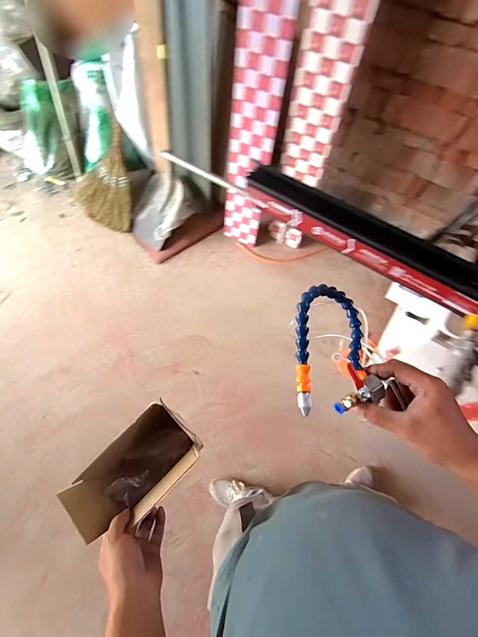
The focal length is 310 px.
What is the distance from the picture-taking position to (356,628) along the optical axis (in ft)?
0.660

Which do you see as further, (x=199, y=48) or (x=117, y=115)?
(x=117, y=115)

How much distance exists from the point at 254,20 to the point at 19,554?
221.0 centimetres

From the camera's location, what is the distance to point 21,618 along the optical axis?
124.4 centimetres

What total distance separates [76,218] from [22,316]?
27.36 inches

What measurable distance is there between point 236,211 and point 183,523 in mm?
1492

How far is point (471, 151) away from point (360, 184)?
488 millimetres

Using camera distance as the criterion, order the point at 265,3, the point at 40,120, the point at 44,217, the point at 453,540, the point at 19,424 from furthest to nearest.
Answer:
the point at 44,217 > the point at 40,120 > the point at 19,424 > the point at 265,3 > the point at 453,540

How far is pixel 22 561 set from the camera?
4.252 feet

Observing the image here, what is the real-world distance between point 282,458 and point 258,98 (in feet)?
4.946

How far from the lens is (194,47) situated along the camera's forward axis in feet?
4.057

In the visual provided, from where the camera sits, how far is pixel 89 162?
1.960 m

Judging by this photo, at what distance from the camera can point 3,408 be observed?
1.520m

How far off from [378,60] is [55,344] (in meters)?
1.879

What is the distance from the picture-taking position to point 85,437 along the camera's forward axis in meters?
1.475

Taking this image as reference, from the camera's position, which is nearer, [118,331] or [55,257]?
[118,331]

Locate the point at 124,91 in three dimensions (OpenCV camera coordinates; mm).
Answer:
(-616, -1219, 1655)

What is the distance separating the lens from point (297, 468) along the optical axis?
1.396m

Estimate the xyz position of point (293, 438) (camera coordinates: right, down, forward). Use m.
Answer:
(0.252, 0.561, 1.440)

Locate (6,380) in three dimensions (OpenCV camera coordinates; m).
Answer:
(-1.189, 0.316, 1.576)

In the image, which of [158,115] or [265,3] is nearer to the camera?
[265,3]

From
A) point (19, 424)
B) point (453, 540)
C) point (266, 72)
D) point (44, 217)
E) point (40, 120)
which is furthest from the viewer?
point (44, 217)

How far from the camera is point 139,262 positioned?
5.885 feet
